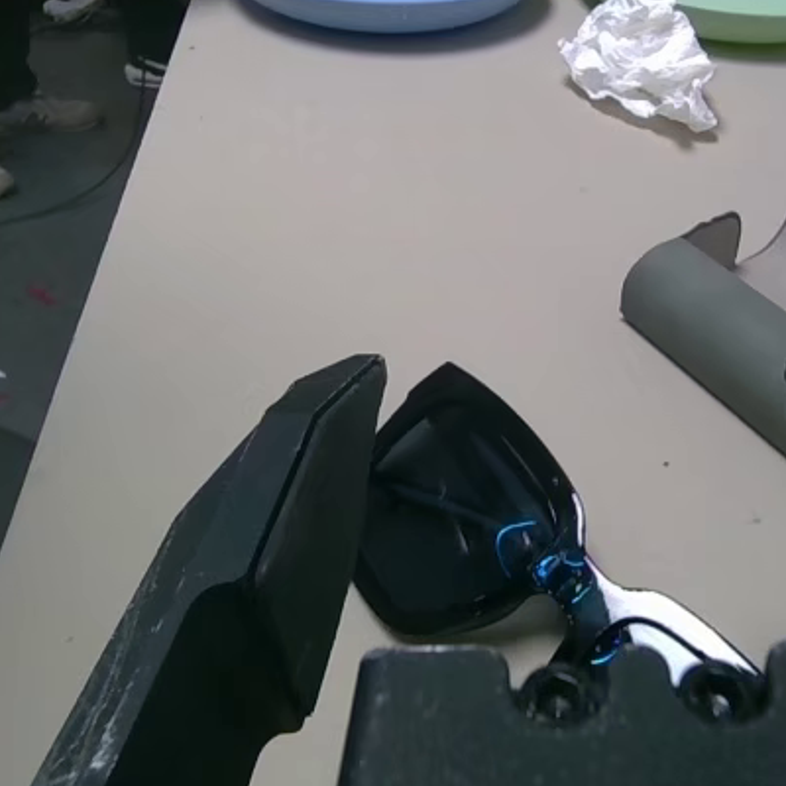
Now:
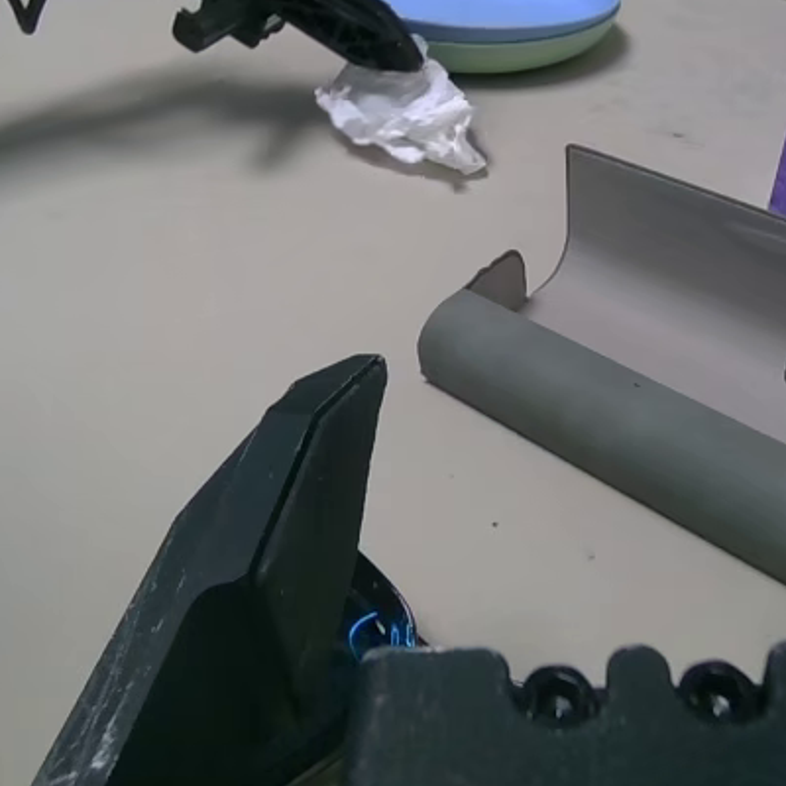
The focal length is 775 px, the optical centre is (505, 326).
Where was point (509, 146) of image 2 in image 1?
[742, 115]
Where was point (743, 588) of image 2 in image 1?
out of view
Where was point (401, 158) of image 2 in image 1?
[634, 111]
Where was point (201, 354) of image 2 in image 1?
[419, 253]
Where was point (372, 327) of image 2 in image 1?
[578, 261]
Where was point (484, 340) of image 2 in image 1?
[691, 291]
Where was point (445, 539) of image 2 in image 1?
[617, 467]
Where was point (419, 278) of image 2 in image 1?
[630, 226]
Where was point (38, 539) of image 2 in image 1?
[262, 377]
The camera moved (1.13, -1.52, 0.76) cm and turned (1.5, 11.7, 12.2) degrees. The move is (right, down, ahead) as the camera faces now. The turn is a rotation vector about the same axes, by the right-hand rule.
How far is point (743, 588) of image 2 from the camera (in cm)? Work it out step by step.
Match in image 1: out of view, so can't triangulate
Depth ≈ 19.6 cm
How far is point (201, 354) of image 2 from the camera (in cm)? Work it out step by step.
Match in image 1: (419, 253)
Lens distortion: small
With the camera's turn undone = (419, 253) rotated by (-1.5, -11.7, -12.2) degrees = (242, 308)
Parallax in y = 308 − 354 = -46 px
Pixels from centre = 308 − 326 = -18 px
Depth = (focal length × move down − pixels from centre × move ahead) ÷ parallax = (775 × (-1.52) − (-18) × 0.76) ÷ (-46) = (-1178 − (-13.68)) ÷ (-46) = -1164.32 ÷ (-46) = 25.3 cm
